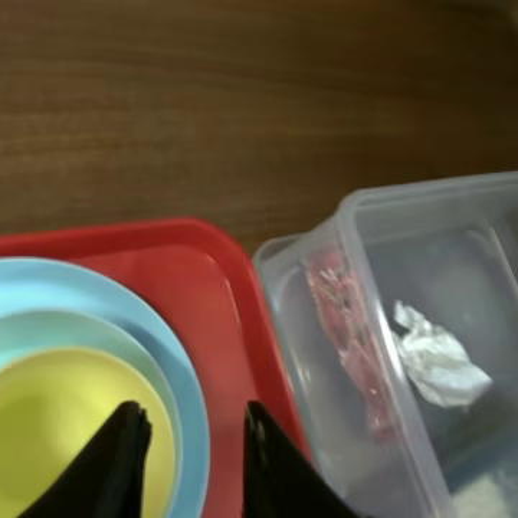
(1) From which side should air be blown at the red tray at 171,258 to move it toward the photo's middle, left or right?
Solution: left
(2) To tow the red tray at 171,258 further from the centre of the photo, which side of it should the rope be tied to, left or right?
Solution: left
